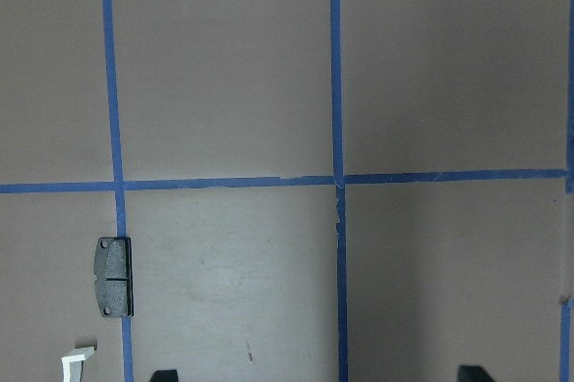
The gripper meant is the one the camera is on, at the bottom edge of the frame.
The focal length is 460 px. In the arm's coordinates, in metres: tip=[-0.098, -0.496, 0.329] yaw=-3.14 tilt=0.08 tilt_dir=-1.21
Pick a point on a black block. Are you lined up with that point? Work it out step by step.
Black block: pixel (113, 276)
Spot straight below the gripper: (302, 254)
Offset right in the image ≈ -0.207 m
Offset up in the image ≈ -0.020 m
Image right, in the arm's axes = (cos(yaw), sin(yaw)) = (cos(-3.14), sin(-3.14)) = (-1.000, -0.002)
Image up, in the arm's axes = (-sin(yaw), cos(yaw)) = (0.002, -1.000)
Move = offset right × image right + offset up × image up = -0.207 × (-1.000, -0.002) + (-0.020) × (0.002, -1.000) = (0.207, 0.020) m
Target = tip + move = (-0.098, -0.496) + (0.207, 0.020) = (0.109, -0.476) m
Length of the move = √(0.207² + 0.020²) = 0.208 m
Lined up (within 0.02 m)? 0.208 ≥ 0.02, so no
